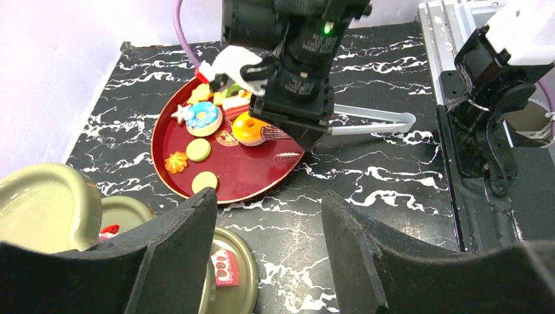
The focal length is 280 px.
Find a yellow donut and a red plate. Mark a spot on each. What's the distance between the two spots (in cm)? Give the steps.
Yellow donut: at (247, 125), depth: about 47.3 cm
Red plate: at (249, 168), depth: about 47.6 cm
Gap in the image plane: about 7.1 cm
Depth gap = 47.6 - 47.3 = 0.3 cm
Distance = sqrt(gap in the image plane^2 + depth gap^2) = sqrt(7.1^2 + 0.3^2) = 7.1 cm
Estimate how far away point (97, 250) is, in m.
0.068
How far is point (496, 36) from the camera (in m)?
0.314
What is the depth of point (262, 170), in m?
0.469
